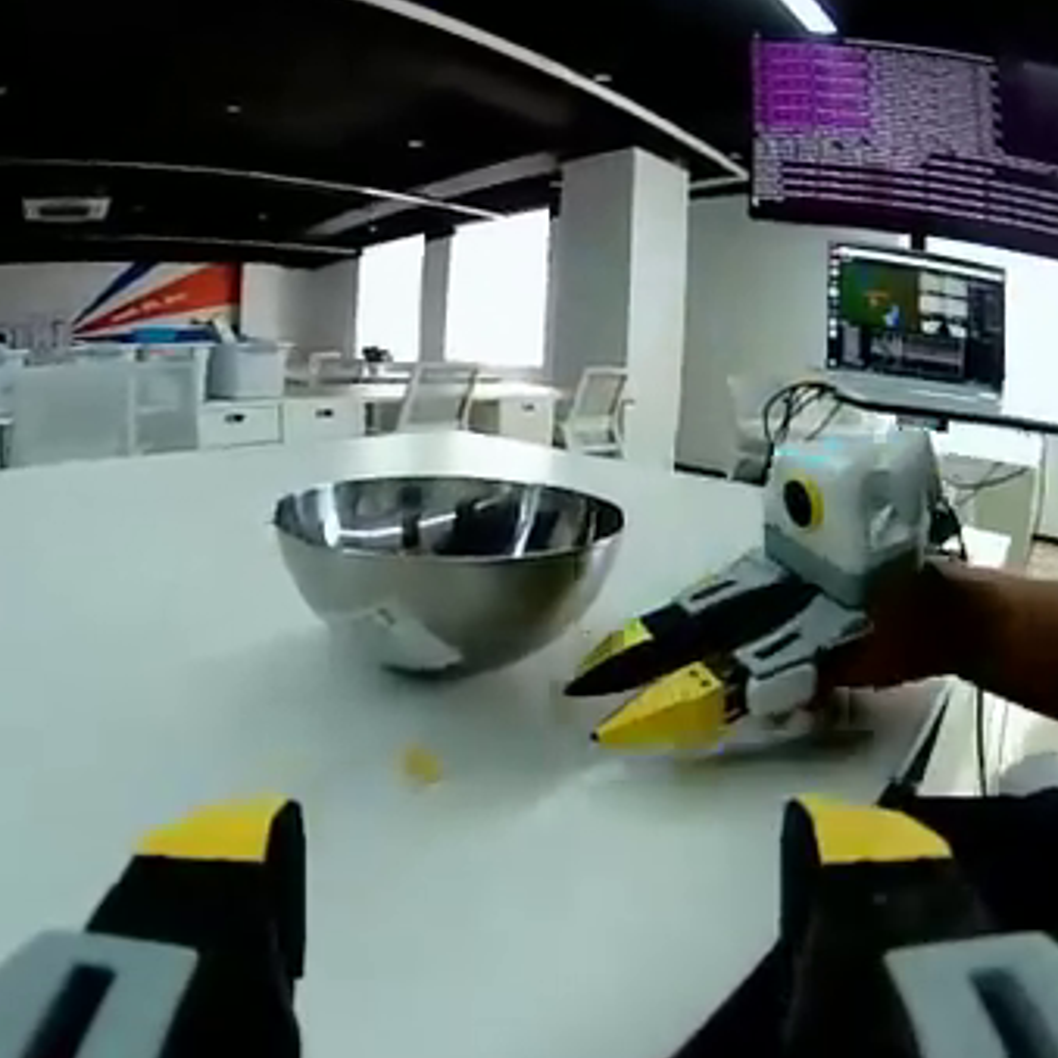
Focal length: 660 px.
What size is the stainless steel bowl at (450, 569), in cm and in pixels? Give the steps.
Physical size ≈ 15.6 cm
Edge pixels: (291, 574), (607, 574)
Size in pixels = 607 − 291 = 316 px
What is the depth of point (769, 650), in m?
0.28
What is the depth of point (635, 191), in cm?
440.8
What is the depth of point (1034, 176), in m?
0.78
